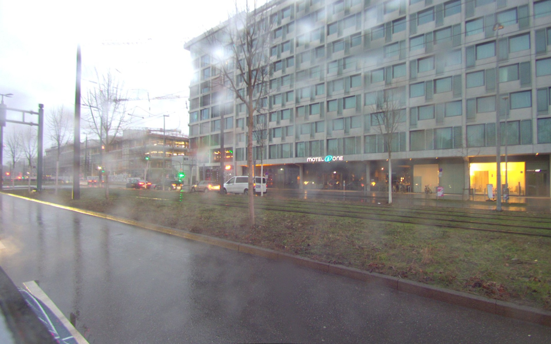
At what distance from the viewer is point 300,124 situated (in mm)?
45744

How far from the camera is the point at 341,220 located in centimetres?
877

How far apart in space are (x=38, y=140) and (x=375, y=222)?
107 ft

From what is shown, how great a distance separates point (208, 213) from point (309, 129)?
35534 millimetres

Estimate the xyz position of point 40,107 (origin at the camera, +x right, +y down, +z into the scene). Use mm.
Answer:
(-19403, -5200, 24033)

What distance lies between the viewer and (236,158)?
55.8m

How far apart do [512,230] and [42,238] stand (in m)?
11.6

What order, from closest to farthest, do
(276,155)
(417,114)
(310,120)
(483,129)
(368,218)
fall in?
(368,218) → (483,129) → (417,114) → (310,120) → (276,155)

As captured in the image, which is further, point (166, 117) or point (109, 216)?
point (166, 117)

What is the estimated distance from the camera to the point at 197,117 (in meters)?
68.1

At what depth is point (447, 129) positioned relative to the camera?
3222cm

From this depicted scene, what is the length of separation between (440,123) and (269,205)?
27900 mm

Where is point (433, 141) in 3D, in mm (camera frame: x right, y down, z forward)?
(18744, -3277, 33083)

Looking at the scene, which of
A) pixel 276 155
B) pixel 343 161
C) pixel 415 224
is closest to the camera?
pixel 415 224

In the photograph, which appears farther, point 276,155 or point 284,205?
point 276,155

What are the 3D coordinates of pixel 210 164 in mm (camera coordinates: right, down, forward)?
(-13656, -1304, 64067)

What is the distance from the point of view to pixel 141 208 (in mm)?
13255

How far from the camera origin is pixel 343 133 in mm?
40586

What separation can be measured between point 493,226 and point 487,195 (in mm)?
29345

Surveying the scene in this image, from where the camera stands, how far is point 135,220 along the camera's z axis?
29.1 feet

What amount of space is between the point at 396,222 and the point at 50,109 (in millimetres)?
23878

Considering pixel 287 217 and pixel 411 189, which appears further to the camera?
pixel 411 189

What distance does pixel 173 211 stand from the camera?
39.5ft
